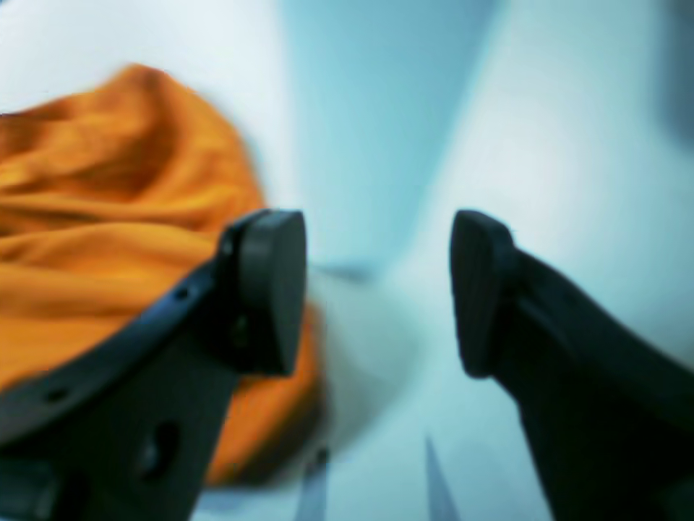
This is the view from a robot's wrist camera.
**Question:** Determine the distance from the spot at 50,401 to the spot at 5,333. Use millimetres. Roughly is fine. Just the number.
**Answer:** 224

**Question:** Report the depth value at the spot at 243,157. Use millimetres. Roughly is fine. Just the number.
**Answer:** 260

**Question:** From where this photo was taken, how far away is the spot at 189,120? Use millimetres. Roughly is fine. Just the number.
**Answer:** 267

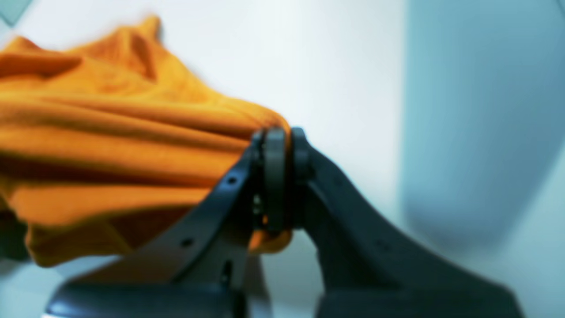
**Question:** Determine the distance from the spot at 507,130 to the spot at 345,150. Use millimetres. Roughly is fine. Just the number.
**Answer:** 124

**Question:** Report the depth value at the spot at 509,195. Use millimetres. Roughly is fine. Just the number.
**Answer:** 172

**Question:** From where this photo was taken, how far away is the spot at 374,263? Use millimetres. Roughly is fine. Just the number.
**Answer:** 51

